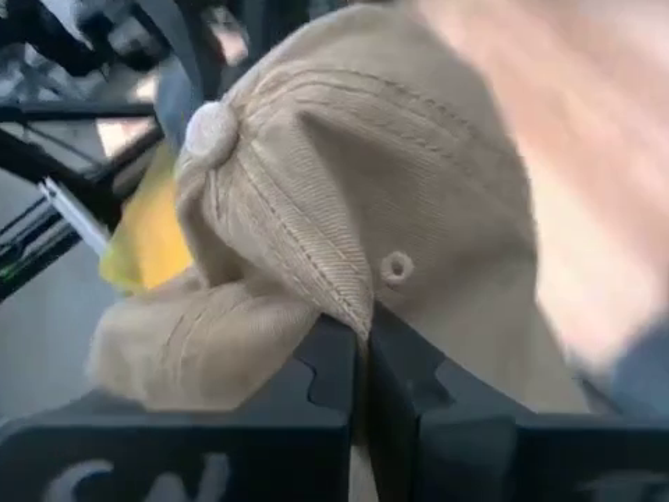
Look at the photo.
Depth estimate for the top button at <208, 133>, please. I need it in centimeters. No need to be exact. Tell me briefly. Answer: The camera sees the top button at <208, 133> at a depth of 11 centimetres.
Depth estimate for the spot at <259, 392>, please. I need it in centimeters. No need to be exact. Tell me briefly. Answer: The camera sees the spot at <259, 392> at a depth of 6 centimetres.
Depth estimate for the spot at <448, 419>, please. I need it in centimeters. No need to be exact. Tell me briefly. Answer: The camera sees the spot at <448, 419> at a depth of 6 centimetres.
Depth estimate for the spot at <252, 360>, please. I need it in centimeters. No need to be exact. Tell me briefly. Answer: The camera sees the spot at <252, 360> at a depth of 10 centimetres.
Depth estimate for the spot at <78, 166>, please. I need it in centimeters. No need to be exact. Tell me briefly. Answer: The camera sees the spot at <78, 166> at a depth of 62 centimetres.
